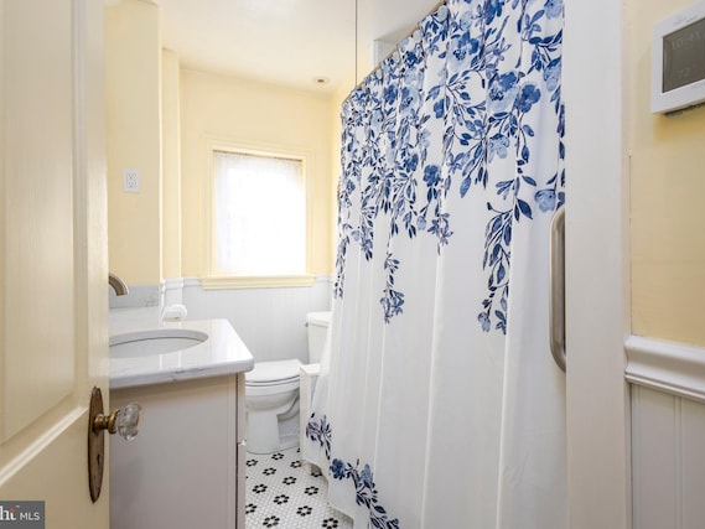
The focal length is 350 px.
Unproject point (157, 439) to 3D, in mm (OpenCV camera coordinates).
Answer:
(-474, 426, 870)

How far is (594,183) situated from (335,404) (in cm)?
141

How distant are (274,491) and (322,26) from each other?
8.12ft

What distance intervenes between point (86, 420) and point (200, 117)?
94.2 inches

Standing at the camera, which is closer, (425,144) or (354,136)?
(425,144)

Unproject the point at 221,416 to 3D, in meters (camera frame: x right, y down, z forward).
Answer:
(-0.34, 0.40, 0.93)

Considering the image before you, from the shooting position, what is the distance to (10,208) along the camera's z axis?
356mm

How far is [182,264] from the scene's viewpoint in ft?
8.02

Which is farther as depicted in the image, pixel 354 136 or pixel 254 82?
pixel 254 82

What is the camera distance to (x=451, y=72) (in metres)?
1.06

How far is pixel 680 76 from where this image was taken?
46 centimetres

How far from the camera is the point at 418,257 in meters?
1.23

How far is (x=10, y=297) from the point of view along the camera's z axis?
357 mm

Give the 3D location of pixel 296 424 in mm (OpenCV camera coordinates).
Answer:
(-343, 987, 2193)

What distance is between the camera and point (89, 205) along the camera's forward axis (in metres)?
0.53

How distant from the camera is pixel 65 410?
0.47 meters

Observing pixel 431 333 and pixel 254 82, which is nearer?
pixel 431 333

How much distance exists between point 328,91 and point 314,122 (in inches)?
10.1

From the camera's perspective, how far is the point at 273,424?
2069mm

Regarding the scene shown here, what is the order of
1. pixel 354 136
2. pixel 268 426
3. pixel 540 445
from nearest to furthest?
1. pixel 540 445
2. pixel 354 136
3. pixel 268 426

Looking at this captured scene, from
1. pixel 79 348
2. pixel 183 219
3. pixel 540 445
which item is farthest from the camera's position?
pixel 183 219

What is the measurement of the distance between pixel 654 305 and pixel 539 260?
322 millimetres

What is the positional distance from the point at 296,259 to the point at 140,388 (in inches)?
77.8
